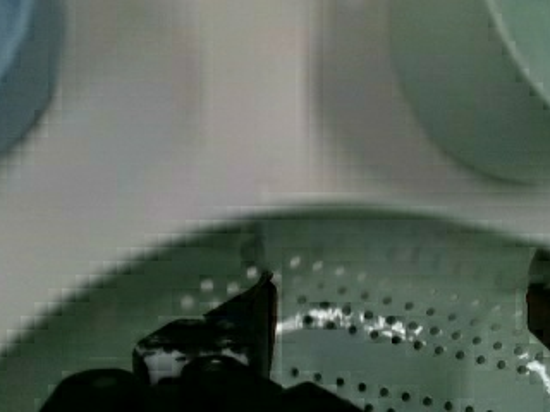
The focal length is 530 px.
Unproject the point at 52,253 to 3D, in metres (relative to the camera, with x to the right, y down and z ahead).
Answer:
(-0.084, 0.018, 0.204)

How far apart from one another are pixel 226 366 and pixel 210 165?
10.9 cm

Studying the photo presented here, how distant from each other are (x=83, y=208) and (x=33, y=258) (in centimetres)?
2.7

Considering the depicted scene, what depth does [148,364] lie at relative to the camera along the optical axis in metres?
0.108

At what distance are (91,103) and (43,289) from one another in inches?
2.84

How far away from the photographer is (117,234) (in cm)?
20.2

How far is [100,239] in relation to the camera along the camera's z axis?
0.203m

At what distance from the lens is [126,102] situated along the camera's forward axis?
0.198 metres

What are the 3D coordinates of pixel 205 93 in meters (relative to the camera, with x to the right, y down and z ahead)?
(-0.026, -0.042, 0.197)

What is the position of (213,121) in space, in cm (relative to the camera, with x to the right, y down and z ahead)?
(-2.3, -3.2, 19.8)

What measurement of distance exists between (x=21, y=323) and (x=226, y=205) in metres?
0.089

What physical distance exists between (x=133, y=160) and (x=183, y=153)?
1.9 cm

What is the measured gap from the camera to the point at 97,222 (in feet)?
0.663

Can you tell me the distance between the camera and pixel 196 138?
0.198 meters

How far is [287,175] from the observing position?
0.201 meters

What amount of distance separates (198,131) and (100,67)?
0.043 metres

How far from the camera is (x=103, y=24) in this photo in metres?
0.197

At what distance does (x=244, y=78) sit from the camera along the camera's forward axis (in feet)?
0.647
